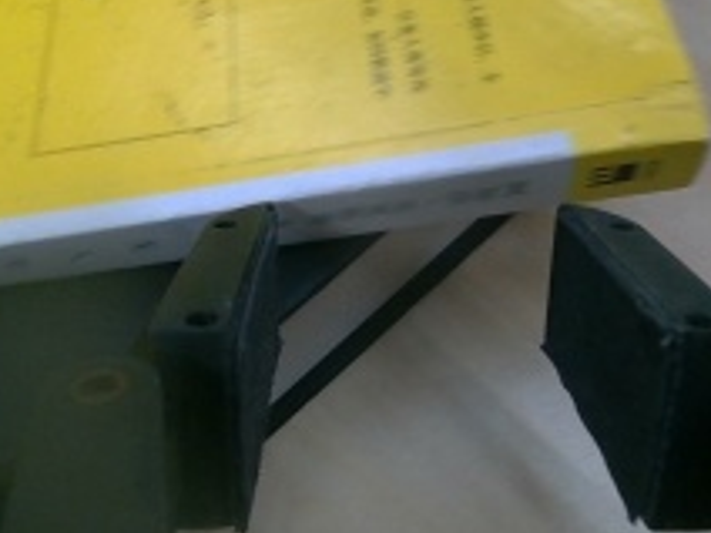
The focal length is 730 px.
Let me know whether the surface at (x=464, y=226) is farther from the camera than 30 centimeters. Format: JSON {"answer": false}
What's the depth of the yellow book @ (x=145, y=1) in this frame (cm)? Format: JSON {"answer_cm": 11.8}
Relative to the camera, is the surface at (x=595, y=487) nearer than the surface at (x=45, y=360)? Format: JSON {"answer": false}
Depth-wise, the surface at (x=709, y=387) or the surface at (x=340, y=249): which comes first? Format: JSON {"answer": "surface at (x=709, y=387)"}
